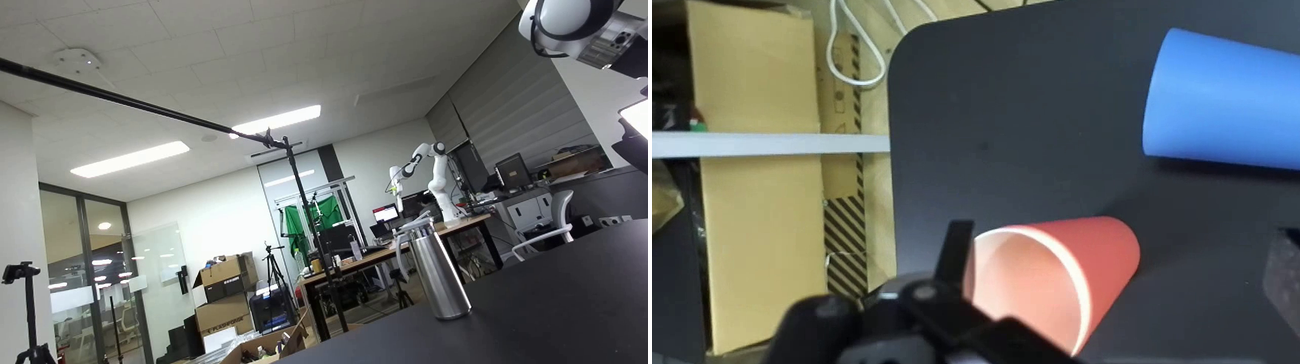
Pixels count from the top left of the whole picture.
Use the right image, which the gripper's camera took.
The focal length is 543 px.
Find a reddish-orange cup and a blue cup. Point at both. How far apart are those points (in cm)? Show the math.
Reddish-orange cup: at (1104, 254), depth ≈ 35.0 cm
Blue cup: at (1286, 106), depth ≈ 32.6 cm
Gap across the image ≈ 14.0 cm
Depth gap = 35.0 - 32.6 = 2.4 cm
Straight-line distance = √(gap across the image² + depth gap²) = √(14.0² + 2.4²) = 14.2 cm
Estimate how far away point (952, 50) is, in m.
0.516
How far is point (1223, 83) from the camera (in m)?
0.334
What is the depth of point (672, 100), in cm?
120.3
